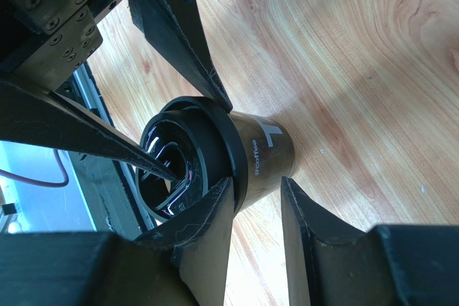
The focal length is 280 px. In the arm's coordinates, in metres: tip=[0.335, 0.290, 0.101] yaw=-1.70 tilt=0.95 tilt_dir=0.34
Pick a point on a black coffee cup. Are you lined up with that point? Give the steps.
Black coffee cup: pixel (214, 145)
Going straight down, the gripper lands at: (317, 165)
Offset right in the image ≈ -0.018 m
Offset up in the image ≈ 0.021 m
Image right, in the arm's axes = (cos(yaw), sin(yaw)) = (cos(-1.70), sin(-1.70)) = (-0.129, -0.992)
Image up, in the arm's axes = (-sin(yaw), cos(yaw)) = (0.992, -0.129)
Move = offset right × image right + offset up × image up = -0.018 × (-0.129, -0.992) + 0.021 × (0.992, -0.129) = (0.023, 0.015) m
Target = tip + move = (0.335, 0.290) + (0.023, 0.015) = (0.358, 0.305) m
Length of the move = √(0.023² + 0.015²) = 0.027 m
Lined up (within 0.02 m)? 0.027 ≥ 0.02, so no
